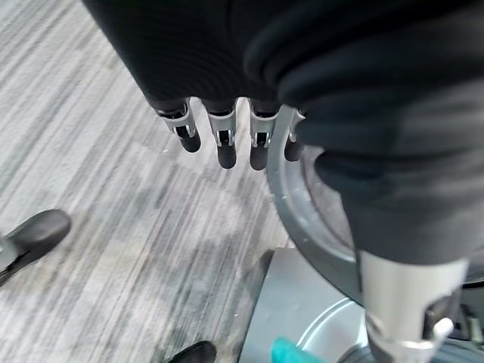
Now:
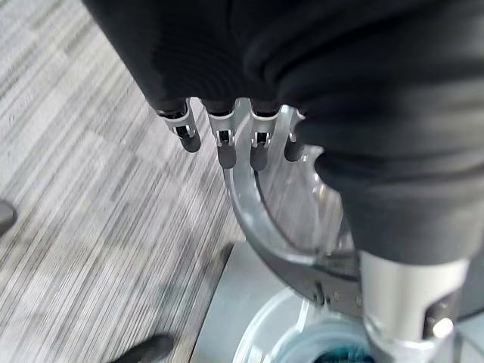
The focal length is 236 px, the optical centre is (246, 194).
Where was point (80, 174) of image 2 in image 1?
[127, 183]
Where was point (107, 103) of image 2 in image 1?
[149, 116]
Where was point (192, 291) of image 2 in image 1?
[234, 300]
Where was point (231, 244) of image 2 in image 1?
[271, 251]
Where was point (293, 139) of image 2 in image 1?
on the gripper
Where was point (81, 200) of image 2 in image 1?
[128, 208]
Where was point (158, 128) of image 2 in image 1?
hidden
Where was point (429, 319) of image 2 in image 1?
on the gripper
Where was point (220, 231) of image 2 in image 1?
[258, 237]
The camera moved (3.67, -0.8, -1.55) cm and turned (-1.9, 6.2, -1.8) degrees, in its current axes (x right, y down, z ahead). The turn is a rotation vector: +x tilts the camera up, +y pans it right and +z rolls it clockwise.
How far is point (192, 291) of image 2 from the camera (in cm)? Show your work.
In image 1: (234, 300)
Lens distortion: small
With the camera's turn undone = (234, 300) rotated by (1.9, -6.2, 1.8) degrees = (205, 291)
Disparity in x = 205 - 192 = 13 px
Pixels from centre = 205 - 246 = -41 px
Depth = (focal length * move right - pixels from centre * move ahead) / disparity = (236 * 3.67 - (-41) * (-1.55)) / 13 = (866.12 - 63.55) / 13 = 802.57 / 13 = 61.7 cm
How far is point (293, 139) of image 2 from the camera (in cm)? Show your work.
In image 1: it moves with the camera, so can't triangulate
Estimated depth: about 14.4 cm
